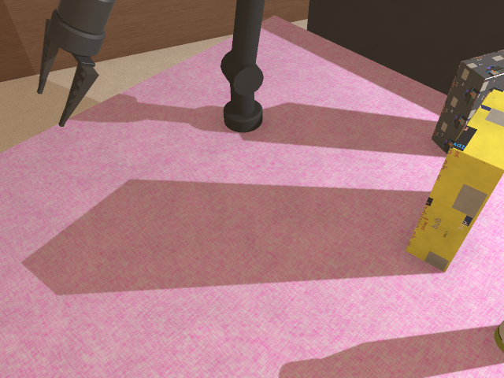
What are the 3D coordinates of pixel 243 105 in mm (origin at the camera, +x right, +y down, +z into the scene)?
(-17, -167, 887)

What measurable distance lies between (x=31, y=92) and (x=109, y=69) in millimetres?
453

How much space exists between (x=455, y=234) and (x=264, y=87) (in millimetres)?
561

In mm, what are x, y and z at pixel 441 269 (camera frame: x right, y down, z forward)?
(297, 127, 696)

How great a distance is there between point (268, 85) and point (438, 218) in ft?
1.77

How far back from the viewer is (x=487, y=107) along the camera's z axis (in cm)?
60.5

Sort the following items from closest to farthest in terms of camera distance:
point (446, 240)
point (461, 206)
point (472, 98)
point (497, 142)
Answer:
point (497, 142) < point (461, 206) < point (446, 240) < point (472, 98)

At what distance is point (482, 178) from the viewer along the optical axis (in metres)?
0.55

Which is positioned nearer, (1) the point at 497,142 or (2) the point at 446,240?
(1) the point at 497,142

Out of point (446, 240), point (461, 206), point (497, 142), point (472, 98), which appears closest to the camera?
point (497, 142)

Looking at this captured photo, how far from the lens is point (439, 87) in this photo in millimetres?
1193

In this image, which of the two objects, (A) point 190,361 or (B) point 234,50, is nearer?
(A) point 190,361

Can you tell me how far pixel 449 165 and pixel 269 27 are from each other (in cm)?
78.8

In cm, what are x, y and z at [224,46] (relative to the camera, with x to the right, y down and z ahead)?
(-7.2, -36.8, 114.9)

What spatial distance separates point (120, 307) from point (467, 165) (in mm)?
520

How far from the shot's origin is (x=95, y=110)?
0.98 meters

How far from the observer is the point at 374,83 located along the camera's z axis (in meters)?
1.03

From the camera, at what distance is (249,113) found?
906 mm

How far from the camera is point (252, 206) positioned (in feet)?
2.59

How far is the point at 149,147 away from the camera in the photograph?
0.90 m

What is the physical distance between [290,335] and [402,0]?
0.92 metres

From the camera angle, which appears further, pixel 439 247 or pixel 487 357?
pixel 439 247

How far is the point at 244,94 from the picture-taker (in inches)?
33.66
